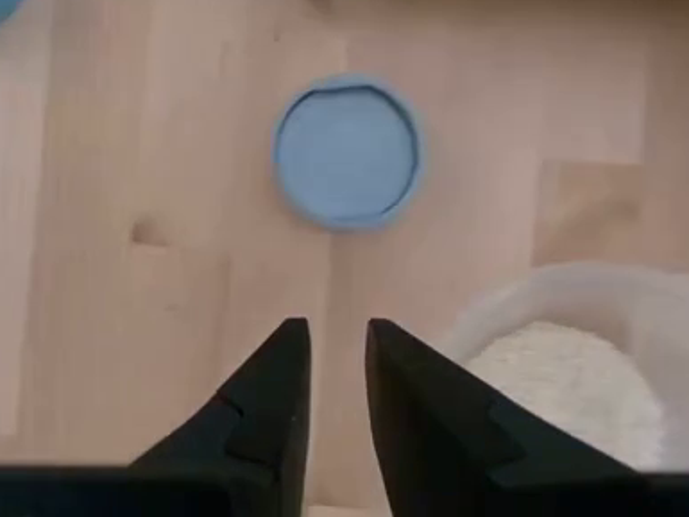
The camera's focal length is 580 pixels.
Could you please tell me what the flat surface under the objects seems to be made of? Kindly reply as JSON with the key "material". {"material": "wood"}
Tell me the distance from the camera to the surface at (603, 362). 27.8 cm
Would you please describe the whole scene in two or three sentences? The view looks down on a light wooden surface with a round, shallow blue object with a raised rim near the top centre. At the lower right is a pale, translucent container holding a white, grainy-looking substance. Two dark gripper fingers reach in from the bottom edge, and a bit of something blue shows in the top left corner.
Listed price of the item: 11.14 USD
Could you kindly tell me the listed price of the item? The listed price is 11.14 USD.
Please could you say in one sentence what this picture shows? The picture shows a black gripper above a light wooden surface with a round blue object and a pale container of white, grainy-looking material.
Using depth, how far is the spot at (348, 154) from the surface at (317, 77)? 5.1 cm
